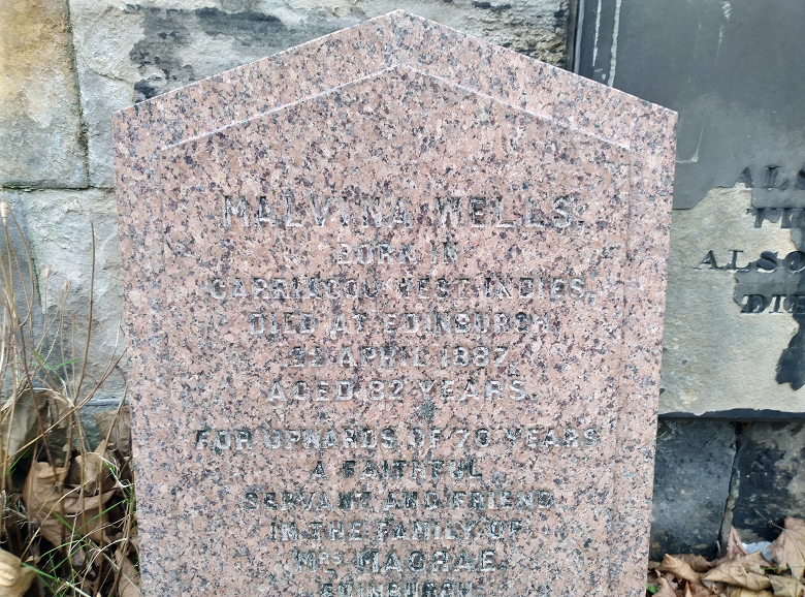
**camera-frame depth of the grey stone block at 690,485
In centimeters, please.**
About 94.9 cm.

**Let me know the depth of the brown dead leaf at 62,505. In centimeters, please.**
The brown dead leaf at 62,505 sits about 80.4 cm away.

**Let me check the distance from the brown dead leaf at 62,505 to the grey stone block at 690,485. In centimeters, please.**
Around 79.4 cm, point to point.

